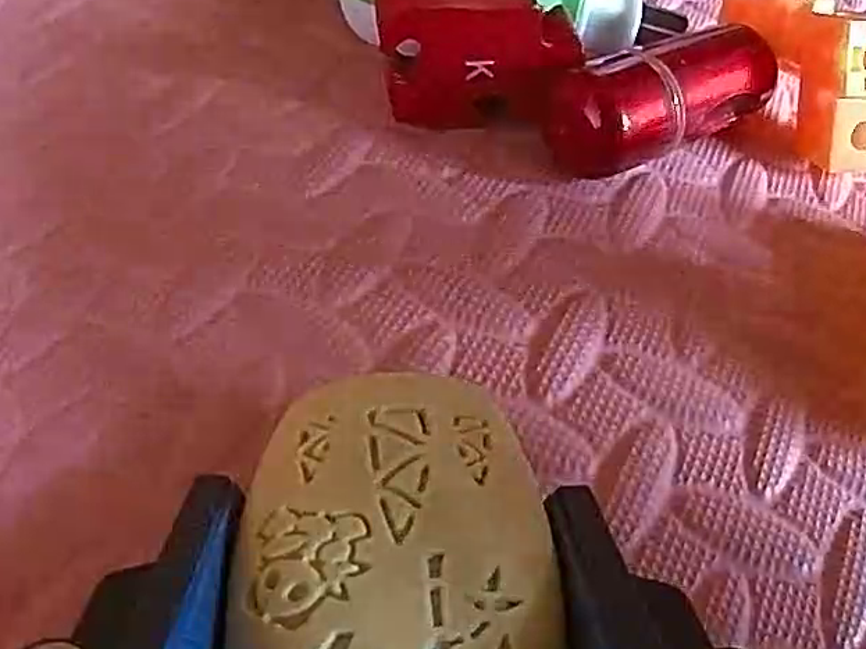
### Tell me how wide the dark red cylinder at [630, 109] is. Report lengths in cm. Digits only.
2.3

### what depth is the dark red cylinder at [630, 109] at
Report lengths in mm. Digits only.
177

